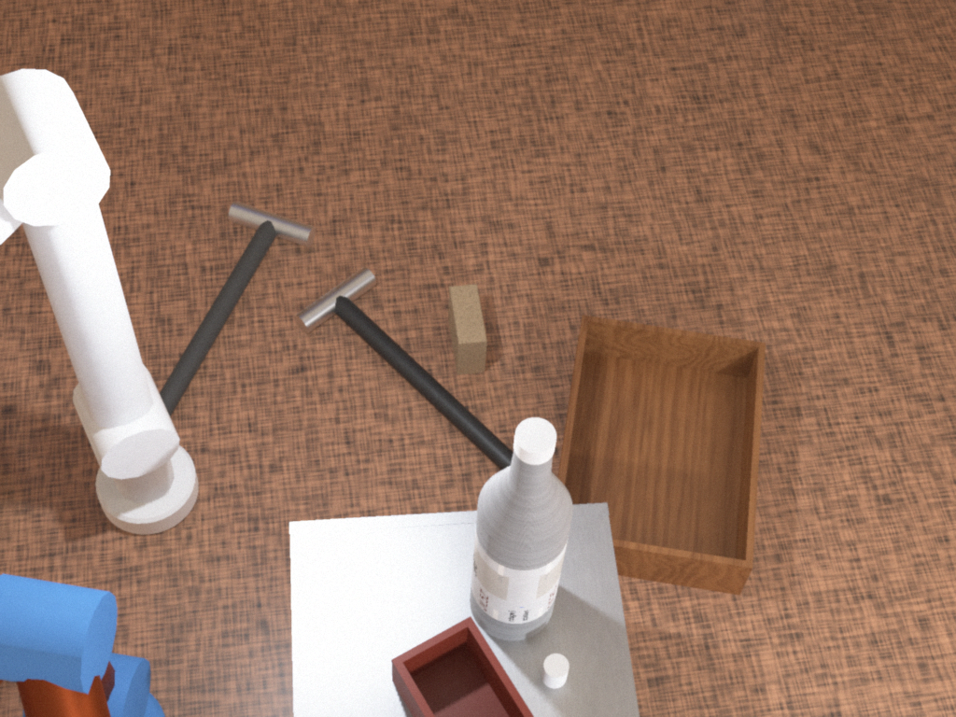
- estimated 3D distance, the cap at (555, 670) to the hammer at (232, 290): 0.72 metres
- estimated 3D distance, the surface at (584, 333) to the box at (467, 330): 0.14 metres
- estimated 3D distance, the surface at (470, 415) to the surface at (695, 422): 0.27 metres
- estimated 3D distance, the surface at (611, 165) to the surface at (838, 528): 0.58 metres
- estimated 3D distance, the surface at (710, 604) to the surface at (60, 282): 0.78 metres
